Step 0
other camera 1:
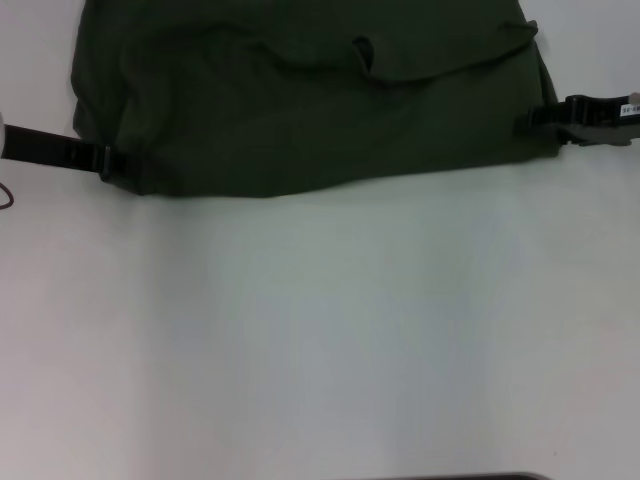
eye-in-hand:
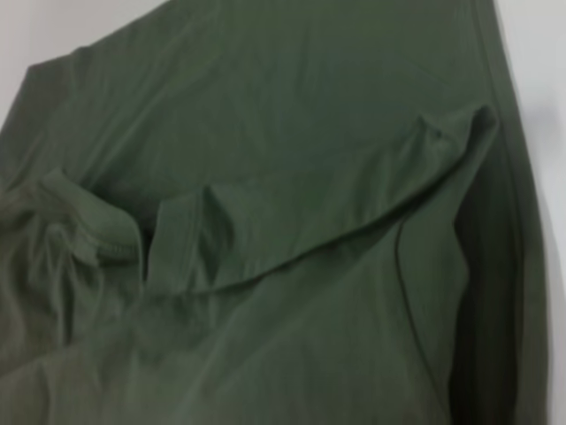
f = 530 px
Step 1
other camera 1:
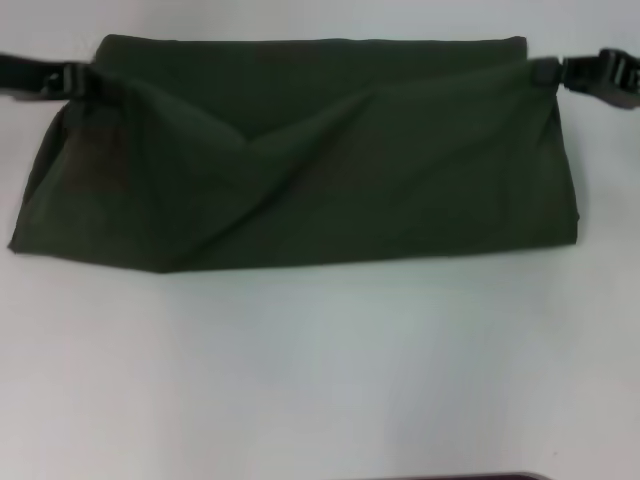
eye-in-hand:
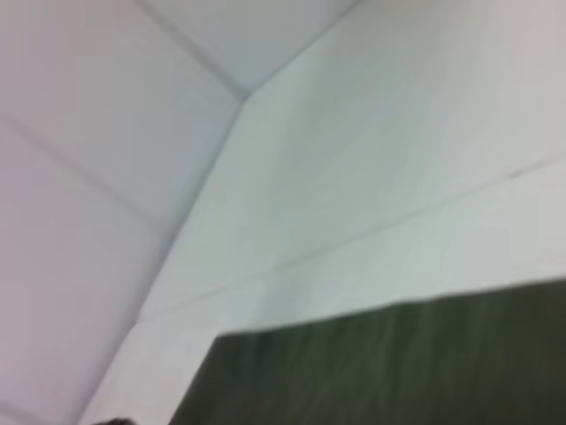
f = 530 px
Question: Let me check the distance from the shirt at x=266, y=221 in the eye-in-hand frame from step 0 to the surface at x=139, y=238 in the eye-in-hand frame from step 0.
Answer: Approximately 10.2cm.

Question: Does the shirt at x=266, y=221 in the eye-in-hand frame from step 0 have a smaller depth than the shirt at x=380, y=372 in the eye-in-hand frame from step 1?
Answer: Yes.

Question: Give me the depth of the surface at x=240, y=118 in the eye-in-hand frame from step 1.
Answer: Approximately 118.8cm.

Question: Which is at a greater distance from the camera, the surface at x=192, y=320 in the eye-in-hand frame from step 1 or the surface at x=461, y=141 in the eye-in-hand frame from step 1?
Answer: The surface at x=192, y=320 in the eye-in-hand frame from step 1.

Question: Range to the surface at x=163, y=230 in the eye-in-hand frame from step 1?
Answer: Approximately 104.0cm.

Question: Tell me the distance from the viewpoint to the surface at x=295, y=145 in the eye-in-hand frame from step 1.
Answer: Approximately 82.2cm.

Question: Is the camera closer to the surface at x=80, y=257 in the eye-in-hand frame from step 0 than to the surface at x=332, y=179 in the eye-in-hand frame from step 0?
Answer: No.

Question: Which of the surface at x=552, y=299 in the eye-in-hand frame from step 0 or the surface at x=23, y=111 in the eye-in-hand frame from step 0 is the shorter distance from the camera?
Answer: The surface at x=552, y=299 in the eye-in-hand frame from step 0.

